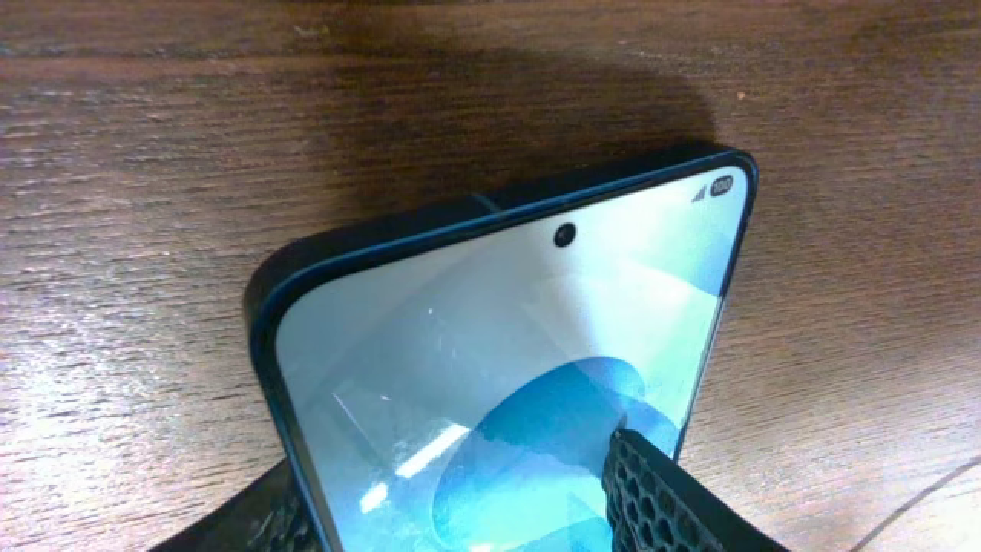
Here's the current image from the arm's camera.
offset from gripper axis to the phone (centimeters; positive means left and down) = 0.0, -3.3
